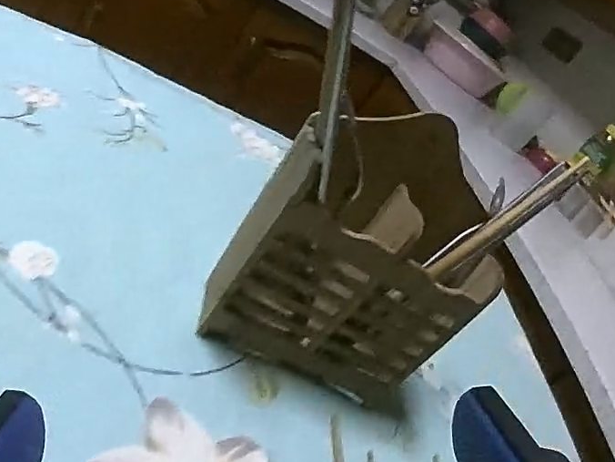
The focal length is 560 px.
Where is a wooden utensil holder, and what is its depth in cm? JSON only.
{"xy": [303, 289], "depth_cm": 32.7}
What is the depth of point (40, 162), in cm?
38.7
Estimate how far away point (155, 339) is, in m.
0.327
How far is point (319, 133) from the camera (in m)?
0.298
